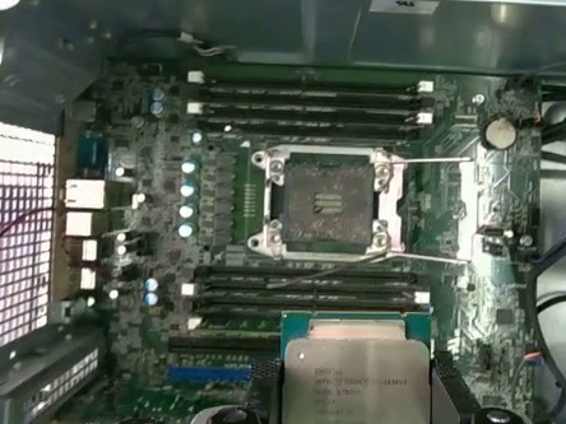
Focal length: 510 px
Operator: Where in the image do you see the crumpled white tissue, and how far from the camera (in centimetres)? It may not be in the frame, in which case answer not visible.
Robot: not visible
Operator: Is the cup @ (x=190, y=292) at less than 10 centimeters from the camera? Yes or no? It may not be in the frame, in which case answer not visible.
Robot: not visible
